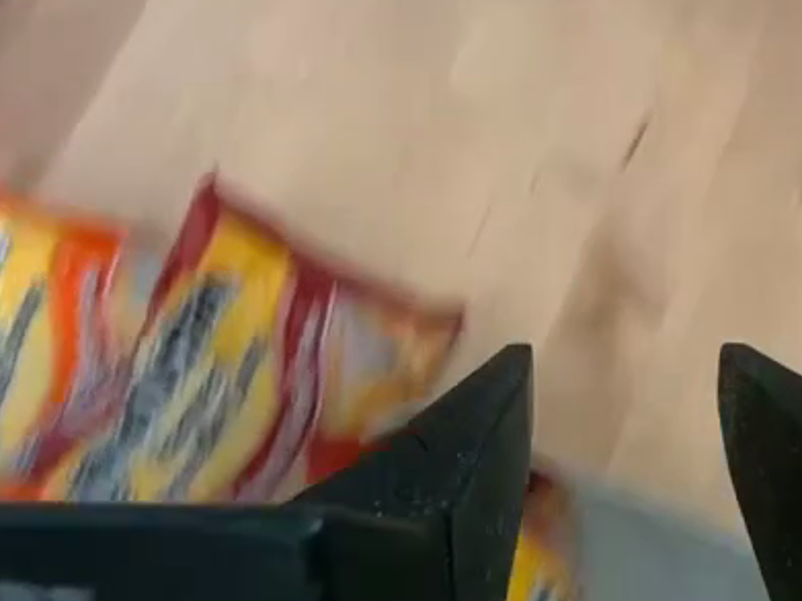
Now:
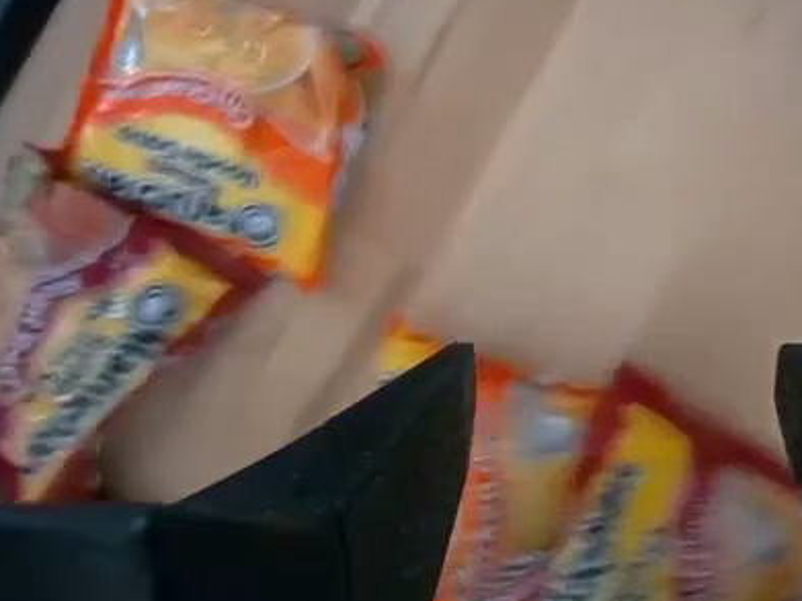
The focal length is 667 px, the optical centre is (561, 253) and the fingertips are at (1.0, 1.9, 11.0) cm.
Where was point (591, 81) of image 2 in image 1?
out of view
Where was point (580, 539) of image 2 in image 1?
[162, 339]
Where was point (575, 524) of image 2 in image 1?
[157, 326]
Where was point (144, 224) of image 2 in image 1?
out of view
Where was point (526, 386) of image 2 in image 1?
[147, 252]
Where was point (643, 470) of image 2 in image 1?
[240, 287]
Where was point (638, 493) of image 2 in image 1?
[237, 309]
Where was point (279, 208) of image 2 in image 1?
out of view
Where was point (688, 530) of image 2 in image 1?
[293, 344]
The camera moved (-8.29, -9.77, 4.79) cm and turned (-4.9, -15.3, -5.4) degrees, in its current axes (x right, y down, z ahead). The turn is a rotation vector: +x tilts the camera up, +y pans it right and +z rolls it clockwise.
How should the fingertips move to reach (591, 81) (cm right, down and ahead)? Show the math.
In image 1: out of view, so can't triangulate
Estimated depth ~ 30.6 cm
Right of the camera = (x - centre x) * depth / focal length = (591 - 561) * 30.6 / 667 = 1.4 cm
Down from the camera = (y - centre y) * depth / focal length = (81 - 253) * 30.6 / 667 = -7.9 cm
Offset = (right, down, depth) - fingertips = (1.4, -7.9, 30.6) - (1.0, 1.9, 11.0) = (0.4, -9.8, 19.6) cm
Between the fingers? no
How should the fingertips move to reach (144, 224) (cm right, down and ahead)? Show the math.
In image 1: out of view, so can't triangulate
Estimated depth ~ 29.2 cm
Right of the camera ~ -18.5 cm
Down from the camera ~ -1.3 cm
Offset = (right, down, depth) - fingertips = (-18.5, -1.3, 29.2) - (1.0, 1.9, 11.0) = (-19.5, -3.2, 18.2) cm
Between the fingers? no
